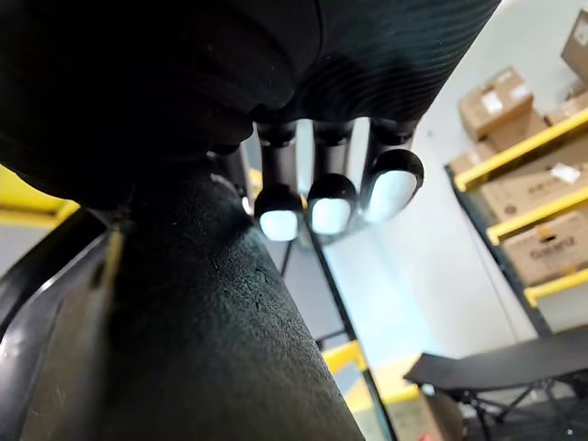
- Euclidean the surface at 33,249–the surface at 290,76: 15.4cm
- the surface at 249,311 depth value: 6.1cm
- viewer distance to the surface at 270,101: 6.0cm
- sensor-to-surface at 345,85 distance: 6.5cm
- farthest of the surface at 33,249 and the surface at 310,56: the surface at 33,249
